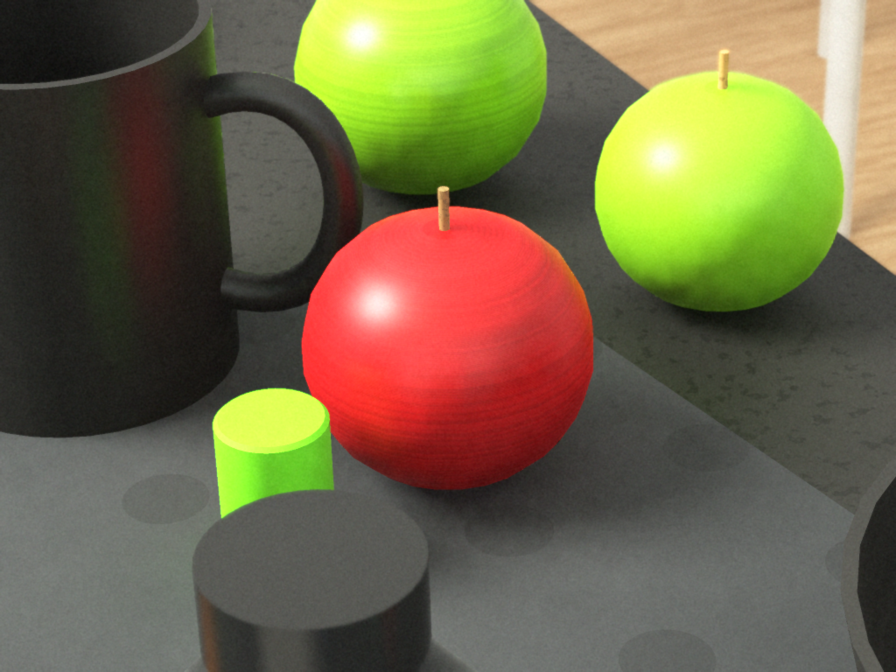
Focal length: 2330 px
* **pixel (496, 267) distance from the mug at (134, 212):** 92 millimetres.
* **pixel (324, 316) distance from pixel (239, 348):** 86 millimetres.
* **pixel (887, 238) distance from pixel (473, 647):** 1528 millimetres.
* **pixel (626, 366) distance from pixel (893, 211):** 1465 millimetres.
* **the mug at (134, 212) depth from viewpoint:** 555 millimetres.
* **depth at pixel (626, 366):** 601 millimetres.
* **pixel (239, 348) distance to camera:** 614 millimetres.
